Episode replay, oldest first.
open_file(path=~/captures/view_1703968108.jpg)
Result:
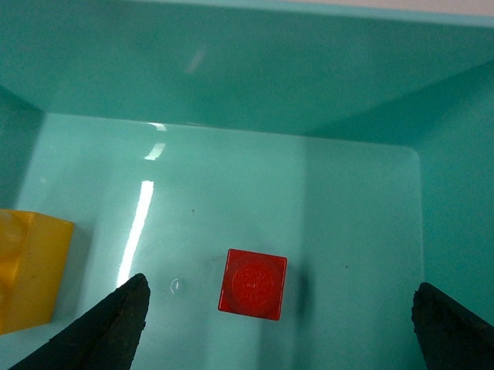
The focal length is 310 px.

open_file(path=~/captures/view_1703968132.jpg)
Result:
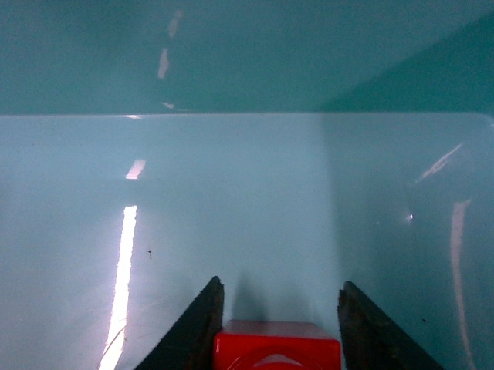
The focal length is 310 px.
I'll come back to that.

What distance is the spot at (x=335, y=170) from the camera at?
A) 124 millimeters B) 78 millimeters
A
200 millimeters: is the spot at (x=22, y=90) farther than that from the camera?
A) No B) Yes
A
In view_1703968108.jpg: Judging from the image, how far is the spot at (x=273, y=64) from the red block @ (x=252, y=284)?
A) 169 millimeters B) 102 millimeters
B
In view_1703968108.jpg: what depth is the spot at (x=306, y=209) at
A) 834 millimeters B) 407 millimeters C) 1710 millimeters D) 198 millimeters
D
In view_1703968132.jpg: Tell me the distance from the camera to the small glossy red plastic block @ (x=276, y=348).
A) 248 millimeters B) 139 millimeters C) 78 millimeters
C
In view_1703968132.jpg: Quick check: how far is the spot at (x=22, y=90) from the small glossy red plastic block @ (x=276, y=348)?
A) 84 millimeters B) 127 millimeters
B
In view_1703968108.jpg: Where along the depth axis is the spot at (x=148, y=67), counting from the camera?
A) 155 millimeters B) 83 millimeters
A
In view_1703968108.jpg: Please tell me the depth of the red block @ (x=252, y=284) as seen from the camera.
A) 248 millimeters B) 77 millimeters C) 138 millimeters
C
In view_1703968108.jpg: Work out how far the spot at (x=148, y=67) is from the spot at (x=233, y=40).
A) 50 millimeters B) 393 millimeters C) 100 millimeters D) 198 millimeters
A
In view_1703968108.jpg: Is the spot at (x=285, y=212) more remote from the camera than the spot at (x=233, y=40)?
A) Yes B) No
A
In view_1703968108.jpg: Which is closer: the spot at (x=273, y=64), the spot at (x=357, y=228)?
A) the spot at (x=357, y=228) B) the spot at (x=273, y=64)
B
